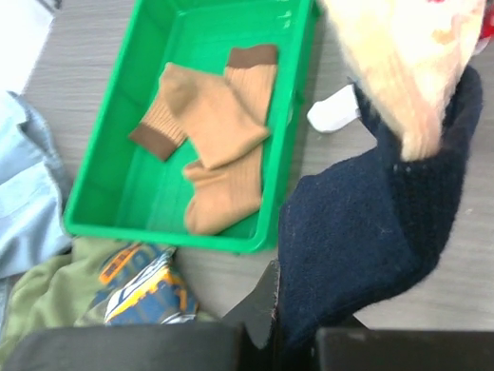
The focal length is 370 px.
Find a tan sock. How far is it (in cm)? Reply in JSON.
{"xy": [207, 108], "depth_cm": 42.7}
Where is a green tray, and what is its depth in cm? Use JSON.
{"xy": [128, 195], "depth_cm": 46.9}
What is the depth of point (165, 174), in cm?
46.2
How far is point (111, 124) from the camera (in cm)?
44.9
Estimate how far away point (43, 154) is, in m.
0.511
